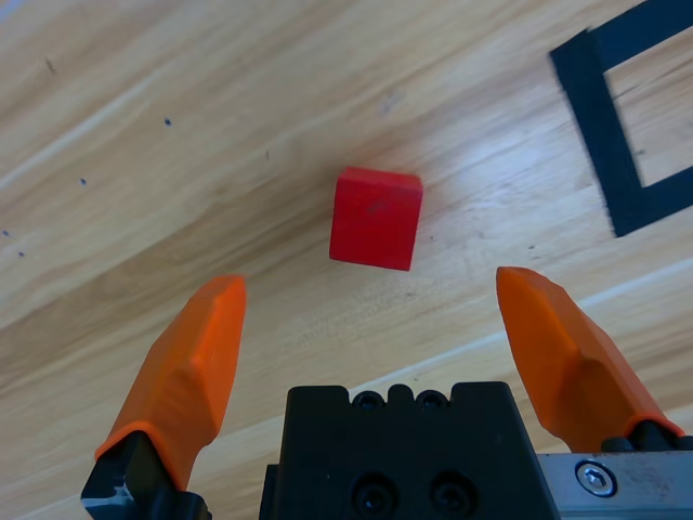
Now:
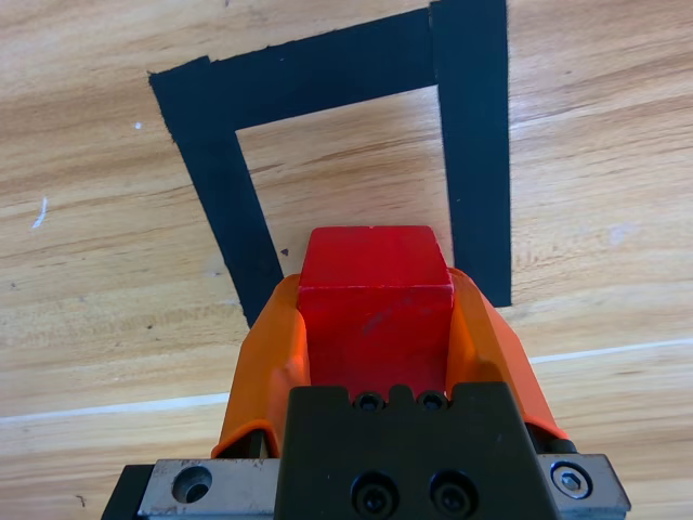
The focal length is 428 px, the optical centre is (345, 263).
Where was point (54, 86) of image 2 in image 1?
[485, 77]
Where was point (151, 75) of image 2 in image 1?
[550, 51]
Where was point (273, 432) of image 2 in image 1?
on the gripper
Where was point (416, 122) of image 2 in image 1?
out of view
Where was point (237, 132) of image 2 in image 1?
[606, 72]
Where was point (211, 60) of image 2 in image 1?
[590, 29]
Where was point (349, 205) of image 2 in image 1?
[690, 101]
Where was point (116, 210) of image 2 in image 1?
[516, 154]
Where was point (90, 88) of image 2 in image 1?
[508, 72]
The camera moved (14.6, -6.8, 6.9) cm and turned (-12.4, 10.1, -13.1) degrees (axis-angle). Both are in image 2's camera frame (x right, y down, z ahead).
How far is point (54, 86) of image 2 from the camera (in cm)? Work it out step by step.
In image 1: (485, 77)
Lens distortion: small
Without the rotation = (485, 77) rotated by (12.4, -10.1, 13.1) degrees = (468, 1)
Parallax in x = 468 − 54 = 414 px
Pixels from centre = 468 − 345 = 123 px
Depth = (focal length × move right − pixels from centre × move ahead) ÷ parallax = (428 × 14.6 − 123 × 6.9) ÷ 414 = (6248.8 − 848.7) ÷ 414 = 5400.1 ÷ 414 = 13.0 cm
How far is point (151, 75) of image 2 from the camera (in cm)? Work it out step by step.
In image 1: (550, 51)
Lens distortion: small
Without the rotation = (550, 51) rotated by (12.4, -10.1, 13.1) degrees = (537, -6)
Parallax in x = 537 − 151 = 386 px
Pixels from centre = 537 − 345 = 192 px
Depth = (focal length × move right − pixels from centre × move ahead) ÷ parallax = (428 × 14.6 − 192 × 6.9) ÷ 386 = (6248.8 − 1324.8) ÷ 386 = 4924 ÷ 386 = 12.8 cm
